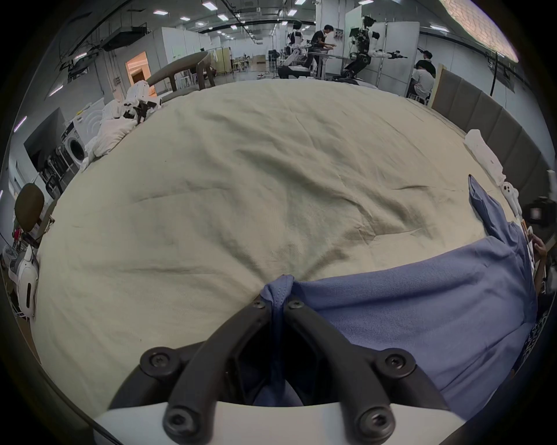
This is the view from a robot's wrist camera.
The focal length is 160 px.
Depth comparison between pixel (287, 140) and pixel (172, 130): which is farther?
pixel (172, 130)
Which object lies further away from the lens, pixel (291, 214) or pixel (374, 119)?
pixel (374, 119)
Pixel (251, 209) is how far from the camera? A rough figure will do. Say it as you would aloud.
thirteen centimetres
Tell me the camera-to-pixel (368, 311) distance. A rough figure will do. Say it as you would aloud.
nine centimetres
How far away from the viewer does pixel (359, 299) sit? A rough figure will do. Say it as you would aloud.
nine centimetres
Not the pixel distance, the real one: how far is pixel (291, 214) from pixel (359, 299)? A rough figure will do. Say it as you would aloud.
eight centimetres
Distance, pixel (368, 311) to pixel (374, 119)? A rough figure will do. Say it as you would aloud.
thirty-six centimetres
